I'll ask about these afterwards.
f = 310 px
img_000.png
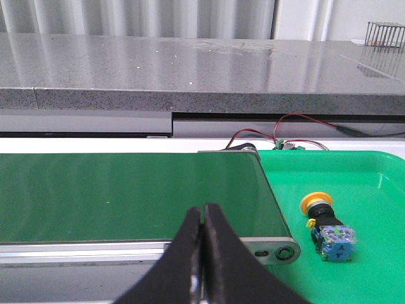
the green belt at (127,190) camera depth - 31.7 cm
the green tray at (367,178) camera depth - 46.4 cm
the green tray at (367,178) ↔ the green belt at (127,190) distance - 35.3 cm
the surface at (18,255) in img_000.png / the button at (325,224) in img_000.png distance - 29.3 cm
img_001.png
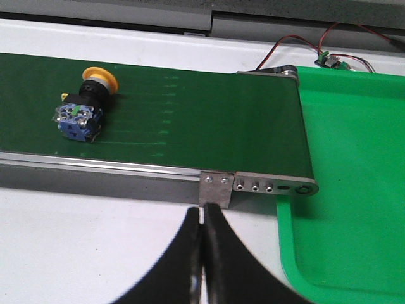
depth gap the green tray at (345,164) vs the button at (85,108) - 8.9 cm
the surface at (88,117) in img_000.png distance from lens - 55.7 cm
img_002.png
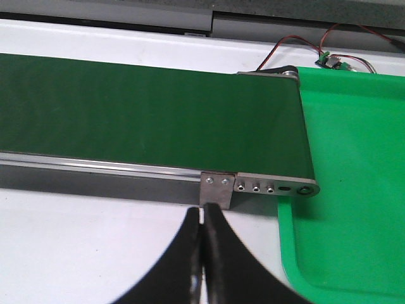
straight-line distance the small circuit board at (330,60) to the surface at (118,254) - 42.6 cm
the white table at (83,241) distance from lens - 31.8 cm
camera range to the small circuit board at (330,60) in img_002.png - 50.4 cm
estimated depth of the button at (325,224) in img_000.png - 33.6 cm
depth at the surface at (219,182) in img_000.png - 33.5 cm
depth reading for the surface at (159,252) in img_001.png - 31.5 cm
